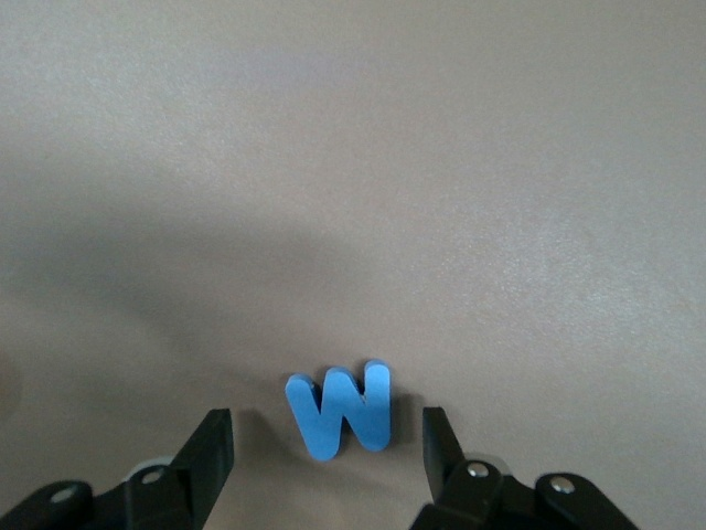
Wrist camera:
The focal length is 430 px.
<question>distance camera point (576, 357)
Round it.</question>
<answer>16 cm</answer>
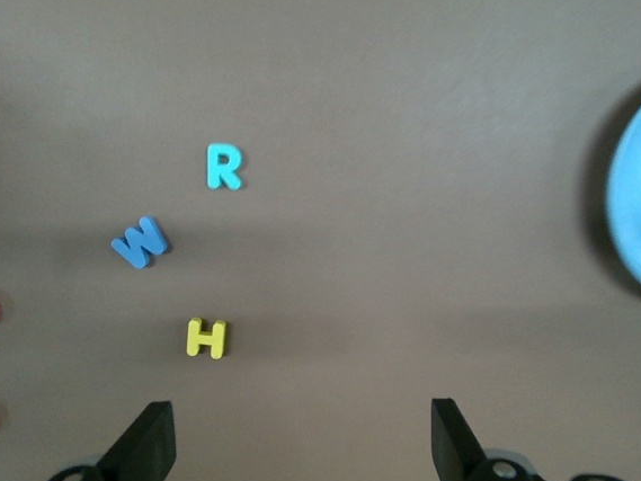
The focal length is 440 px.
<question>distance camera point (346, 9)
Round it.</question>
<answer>33 cm</answer>
